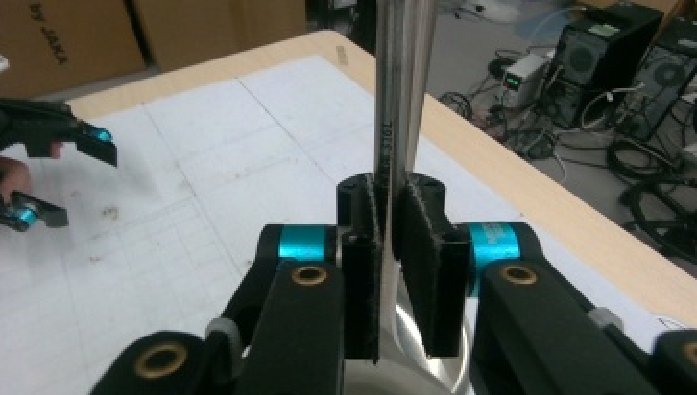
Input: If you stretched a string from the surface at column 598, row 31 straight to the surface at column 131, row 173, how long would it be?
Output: Approximately 150.0 cm
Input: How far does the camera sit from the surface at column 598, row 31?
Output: Approximately 137.1 cm
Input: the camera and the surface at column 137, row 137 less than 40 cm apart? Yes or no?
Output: No
